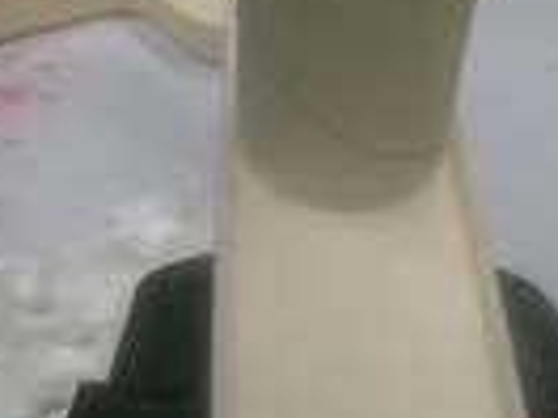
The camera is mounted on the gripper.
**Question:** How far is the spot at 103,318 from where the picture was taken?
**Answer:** ~277 mm.

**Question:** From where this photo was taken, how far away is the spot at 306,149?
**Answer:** ~96 mm.

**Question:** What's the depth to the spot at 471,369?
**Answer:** ~82 mm.

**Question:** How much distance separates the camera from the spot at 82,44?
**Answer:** ~402 mm.

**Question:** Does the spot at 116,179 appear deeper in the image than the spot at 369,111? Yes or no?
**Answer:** Yes.

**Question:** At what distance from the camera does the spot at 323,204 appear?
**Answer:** ~95 mm.

